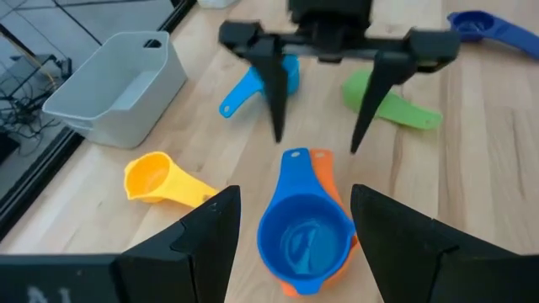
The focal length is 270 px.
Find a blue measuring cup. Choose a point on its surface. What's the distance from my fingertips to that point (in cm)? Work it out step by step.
Where the fingertips would meet: pixel (297, 202), depth ≈ 11.0 cm
Blue measuring cup: pixel (306, 227), depth ≈ 26.6 cm
Forward = object depth - fingertip depth = 26.6 - 11.0 = 15.6 cm
Right of the fingertips ≈ 2.3 cm
Down from the fingertips ≈ 5.2 cm
Total distance = sqrt(forward^2 + right^2 + down^2) = sqrt(15.6^2 + 2.3^2 + 5.2^2) = 16.6 cm
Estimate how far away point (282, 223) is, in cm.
26.4
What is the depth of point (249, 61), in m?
0.221
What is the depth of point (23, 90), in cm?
226.1
